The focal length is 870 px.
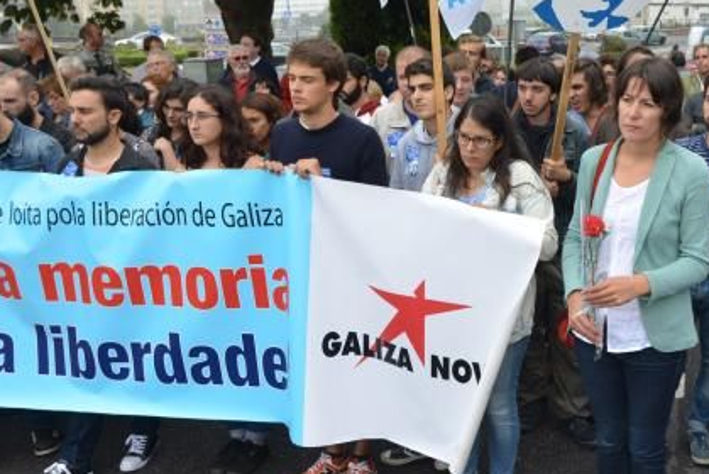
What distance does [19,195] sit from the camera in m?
4.38

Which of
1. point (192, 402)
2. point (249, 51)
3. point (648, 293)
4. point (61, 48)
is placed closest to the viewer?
point (648, 293)

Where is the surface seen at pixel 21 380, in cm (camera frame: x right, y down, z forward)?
(-151, 66, 448)

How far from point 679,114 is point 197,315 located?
7.66 feet

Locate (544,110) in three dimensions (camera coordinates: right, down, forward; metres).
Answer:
(1.12, -0.74, 5.01)

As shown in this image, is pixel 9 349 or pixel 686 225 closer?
pixel 686 225

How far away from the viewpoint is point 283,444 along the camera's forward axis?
4608 mm

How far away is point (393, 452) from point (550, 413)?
0.92 metres

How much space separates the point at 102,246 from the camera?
14.0ft

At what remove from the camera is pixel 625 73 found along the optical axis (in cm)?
309

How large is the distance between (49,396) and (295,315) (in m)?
1.28

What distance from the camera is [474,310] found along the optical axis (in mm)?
3538

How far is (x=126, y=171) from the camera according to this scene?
4227 millimetres

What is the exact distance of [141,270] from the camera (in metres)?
4.22

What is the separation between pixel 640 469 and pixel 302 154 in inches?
83.0

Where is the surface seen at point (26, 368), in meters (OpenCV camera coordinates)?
(-1.49, 0.61, 4.48)

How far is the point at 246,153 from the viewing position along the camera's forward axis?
4.46 m

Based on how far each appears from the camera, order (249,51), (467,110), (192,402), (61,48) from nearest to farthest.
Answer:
(467,110) → (192,402) → (249,51) → (61,48)

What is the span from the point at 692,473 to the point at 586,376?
126 cm

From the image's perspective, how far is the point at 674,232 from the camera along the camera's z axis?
298 centimetres

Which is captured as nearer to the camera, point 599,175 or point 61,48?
point 599,175

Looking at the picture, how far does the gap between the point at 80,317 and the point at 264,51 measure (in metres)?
13.3

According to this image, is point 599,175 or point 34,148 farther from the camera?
point 34,148
